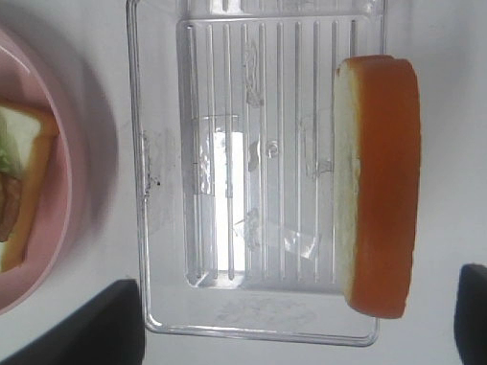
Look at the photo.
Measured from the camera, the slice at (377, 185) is 0.157 metres away.
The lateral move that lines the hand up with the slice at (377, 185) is 0.029 metres to the right.
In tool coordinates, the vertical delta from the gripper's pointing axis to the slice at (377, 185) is 0.015 metres up.
